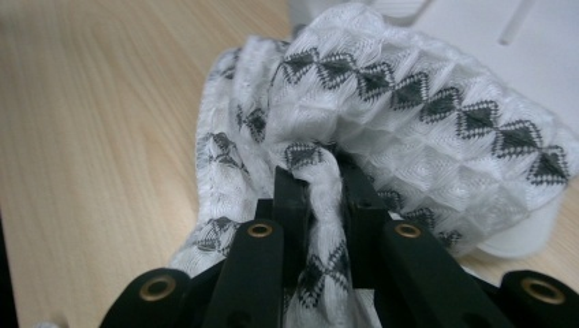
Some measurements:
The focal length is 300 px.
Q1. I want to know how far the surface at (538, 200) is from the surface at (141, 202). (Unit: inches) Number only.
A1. 5.2

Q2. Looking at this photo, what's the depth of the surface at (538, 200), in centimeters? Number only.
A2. 7.1

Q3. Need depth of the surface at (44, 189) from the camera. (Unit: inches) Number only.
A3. 5.2

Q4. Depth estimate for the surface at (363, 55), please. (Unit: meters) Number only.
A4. 0.076

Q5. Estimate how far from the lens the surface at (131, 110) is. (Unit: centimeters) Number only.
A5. 14.9

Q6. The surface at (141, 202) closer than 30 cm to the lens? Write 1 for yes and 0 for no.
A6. 1

